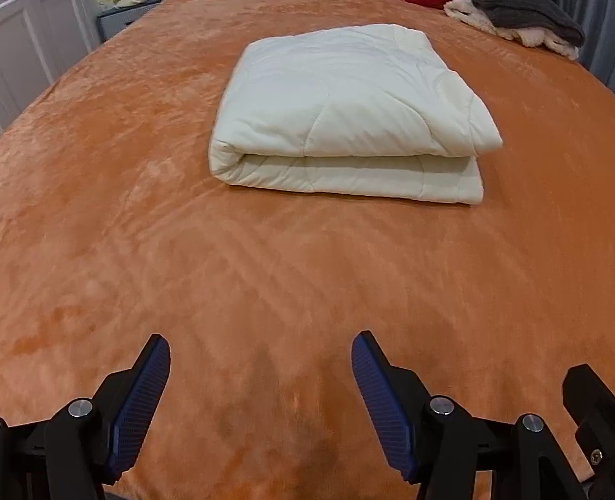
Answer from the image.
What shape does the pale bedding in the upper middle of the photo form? It forms a roughly rectangular, layered bundle with rounded folds.
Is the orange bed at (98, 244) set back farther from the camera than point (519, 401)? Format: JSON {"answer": true}
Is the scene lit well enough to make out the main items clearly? Yes, it is well lit.
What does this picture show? A folded cream quilt lies on an orange, velvety-looking surface, with black gripper fingers with bluish pads at the bottom of the view and some piled fabrics at the far edge.
